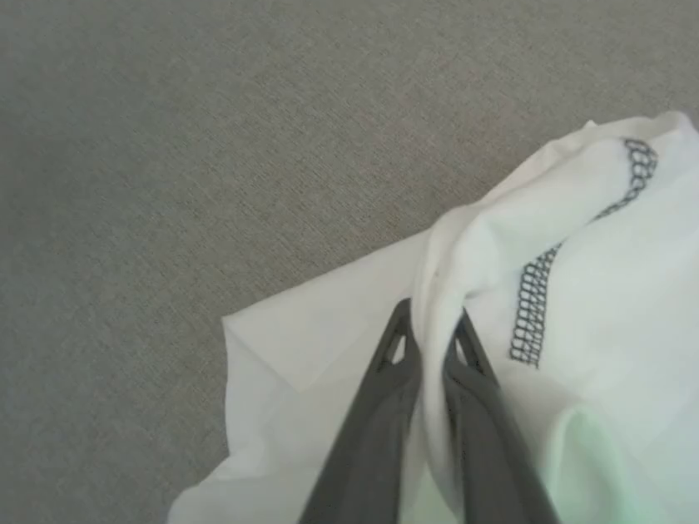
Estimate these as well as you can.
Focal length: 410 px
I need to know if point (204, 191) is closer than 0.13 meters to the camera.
No.
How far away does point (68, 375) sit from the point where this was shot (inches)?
Depth: 7.1 inches.
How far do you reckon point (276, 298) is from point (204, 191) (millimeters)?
Roughly 63 millimeters in a straight line.
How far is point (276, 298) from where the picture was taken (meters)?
About 0.169 meters from the camera.
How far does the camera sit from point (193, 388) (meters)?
It's 0.166 meters away.
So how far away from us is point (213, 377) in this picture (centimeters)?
16.5 centimeters from the camera.
